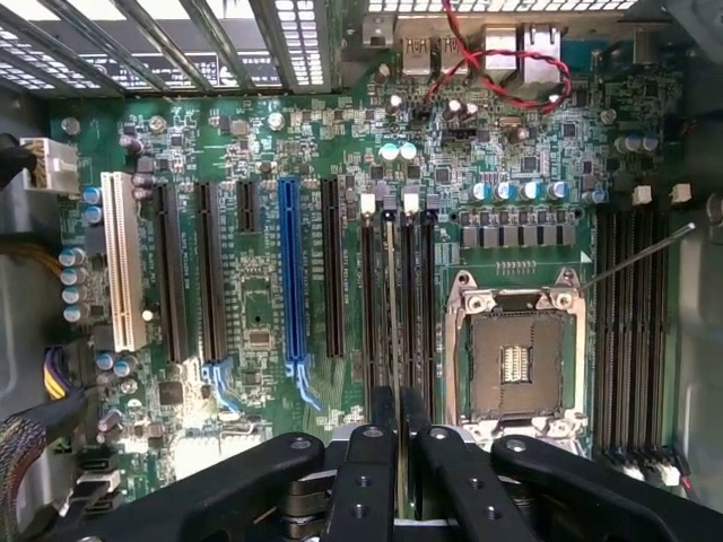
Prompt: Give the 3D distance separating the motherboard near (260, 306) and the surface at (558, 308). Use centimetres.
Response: 15.8

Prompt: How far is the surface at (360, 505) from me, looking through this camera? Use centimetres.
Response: 7.7

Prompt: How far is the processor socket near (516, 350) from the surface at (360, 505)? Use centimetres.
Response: 18.2

